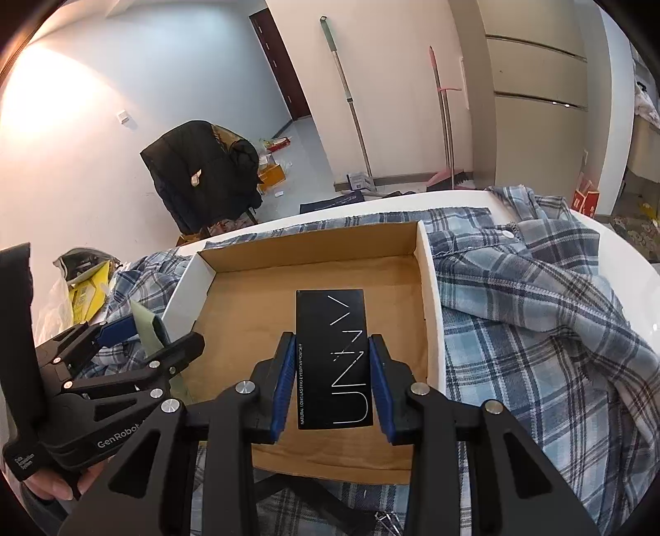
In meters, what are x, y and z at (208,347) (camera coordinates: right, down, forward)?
(-0.120, 0.072, 0.225)

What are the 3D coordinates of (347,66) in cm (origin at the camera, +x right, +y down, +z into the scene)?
(10.0, -113.7, 102.8)

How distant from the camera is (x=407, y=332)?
181 millimetres

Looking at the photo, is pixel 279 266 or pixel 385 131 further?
pixel 385 131

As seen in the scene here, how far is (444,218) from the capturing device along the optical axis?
0.242 meters

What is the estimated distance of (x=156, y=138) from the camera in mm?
1480

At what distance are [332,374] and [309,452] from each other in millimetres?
86

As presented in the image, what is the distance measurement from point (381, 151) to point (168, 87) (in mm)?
1997

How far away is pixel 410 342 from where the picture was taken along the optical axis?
175 millimetres

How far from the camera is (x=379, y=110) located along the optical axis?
1.197m

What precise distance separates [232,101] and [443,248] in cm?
318.8

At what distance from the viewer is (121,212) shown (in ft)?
4.203

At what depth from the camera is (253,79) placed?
262.8 cm

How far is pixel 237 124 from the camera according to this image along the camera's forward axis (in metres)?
2.456

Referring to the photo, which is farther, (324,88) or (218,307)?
(324,88)

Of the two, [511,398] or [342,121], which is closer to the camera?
[511,398]

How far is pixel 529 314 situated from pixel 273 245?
0.225 m

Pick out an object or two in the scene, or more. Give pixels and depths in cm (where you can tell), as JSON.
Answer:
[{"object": "white table", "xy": [619, 248]}, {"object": "pouch", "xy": [149, 330], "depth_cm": 14.3}, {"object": "blue plaid cloth", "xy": [536, 313], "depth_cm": 12.8}, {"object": "black eyebrow-powder box", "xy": [332, 355], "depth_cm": 11.4}]
